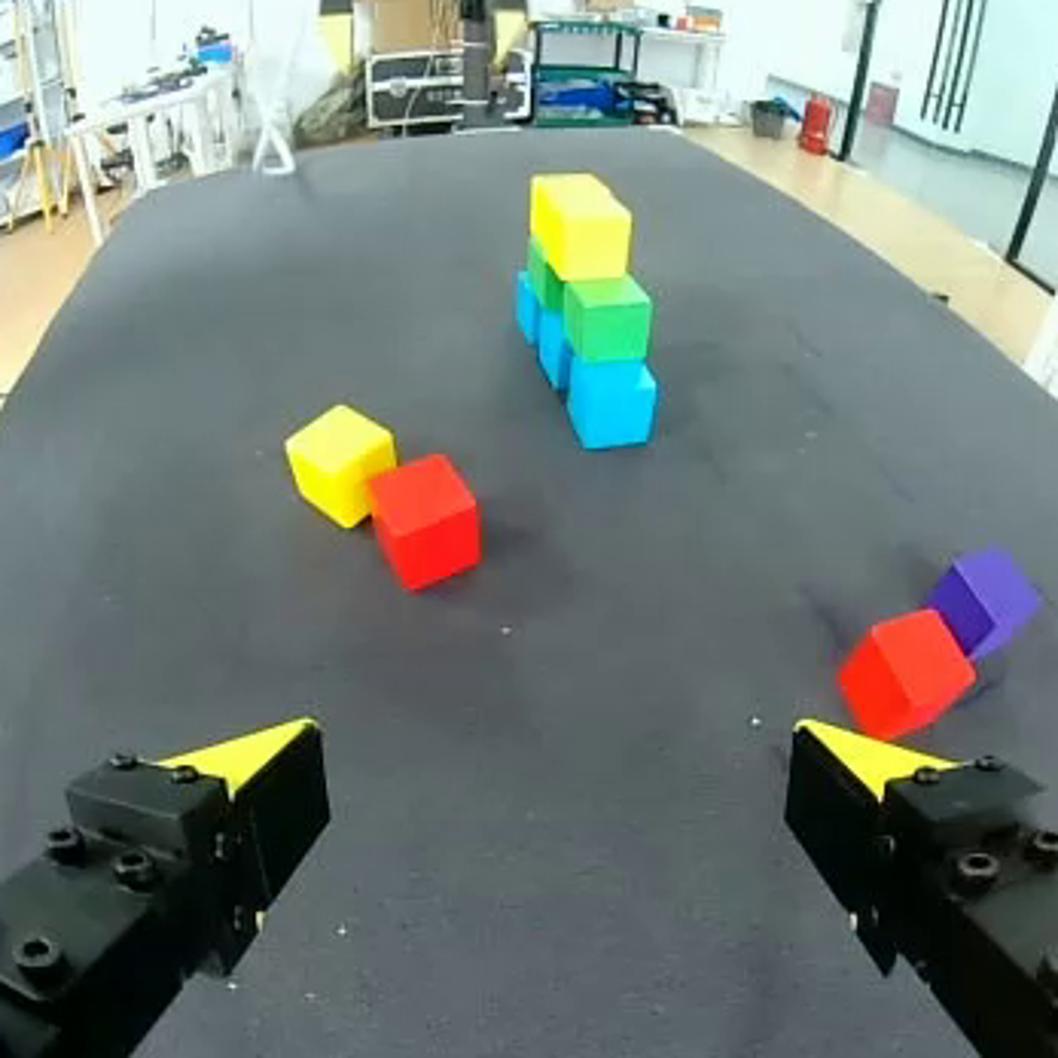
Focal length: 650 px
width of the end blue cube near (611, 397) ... 4 centimetres
